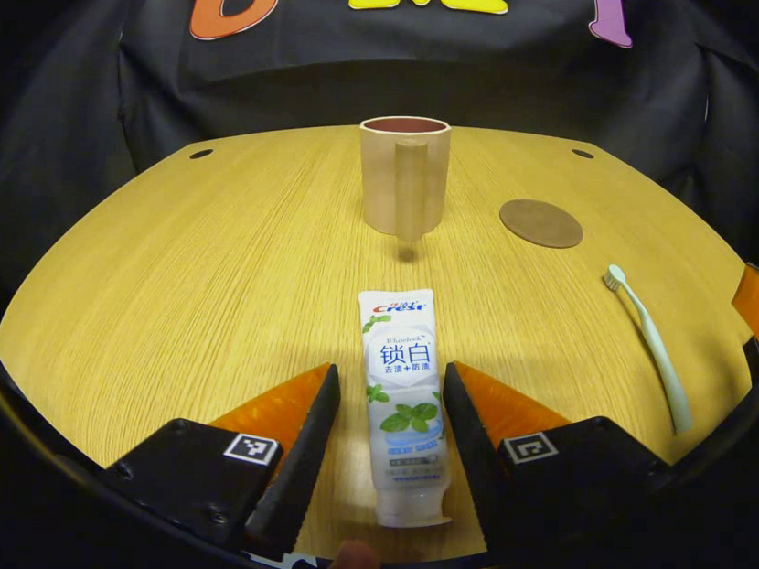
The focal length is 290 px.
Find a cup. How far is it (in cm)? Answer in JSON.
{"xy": [404, 174], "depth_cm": 17.4}
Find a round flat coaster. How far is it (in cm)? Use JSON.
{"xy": [540, 223], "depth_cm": 25.0}
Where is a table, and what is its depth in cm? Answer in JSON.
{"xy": [197, 284], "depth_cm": 19.0}
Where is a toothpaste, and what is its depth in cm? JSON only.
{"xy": [404, 402], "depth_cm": 12.2}
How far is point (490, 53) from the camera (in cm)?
42.5
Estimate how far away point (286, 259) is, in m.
0.217
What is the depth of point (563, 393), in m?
0.126
